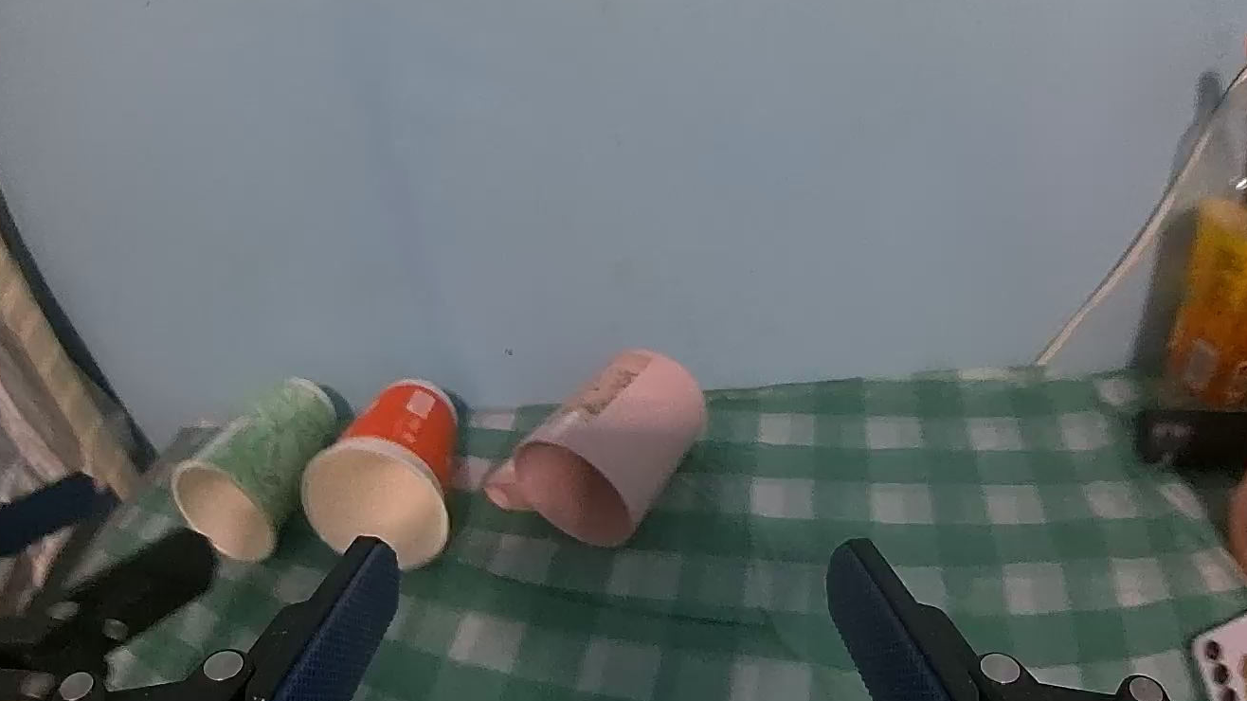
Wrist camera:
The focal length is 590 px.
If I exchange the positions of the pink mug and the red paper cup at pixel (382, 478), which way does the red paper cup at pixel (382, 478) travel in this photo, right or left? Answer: Right.
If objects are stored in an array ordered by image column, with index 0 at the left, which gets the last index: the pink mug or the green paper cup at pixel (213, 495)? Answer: The pink mug.
